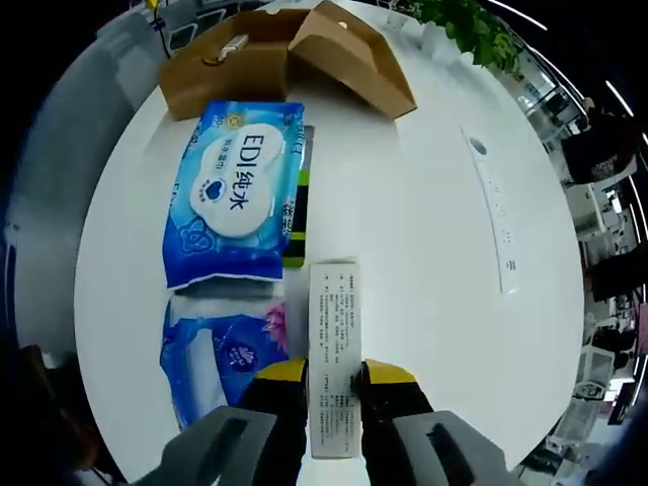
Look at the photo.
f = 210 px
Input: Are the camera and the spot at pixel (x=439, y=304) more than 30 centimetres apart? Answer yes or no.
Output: no
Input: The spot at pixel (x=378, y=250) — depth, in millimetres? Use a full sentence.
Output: In this image, the depth of the spot at pixel (x=378, y=250) is roughly 194 millimetres.
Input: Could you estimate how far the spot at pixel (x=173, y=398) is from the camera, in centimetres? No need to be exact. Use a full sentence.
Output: The estimated depth of the spot at pixel (x=173, y=398) from the camera is 8 centimetres.
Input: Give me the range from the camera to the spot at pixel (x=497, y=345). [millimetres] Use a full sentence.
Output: The camera sees the spot at pixel (x=497, y=345) at a depth of 202 millimetres.
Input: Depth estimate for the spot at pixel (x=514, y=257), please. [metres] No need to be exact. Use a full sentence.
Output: Measured from the camera, the spot at pixel (x=514, y=257) is 0.24 metres away.
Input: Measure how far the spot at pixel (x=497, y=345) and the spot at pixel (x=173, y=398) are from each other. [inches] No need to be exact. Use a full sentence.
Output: A straight line from the spot at pixel (x=497, y=345) to the spot at pixel (x=173, y=398) would be 13 inches long.
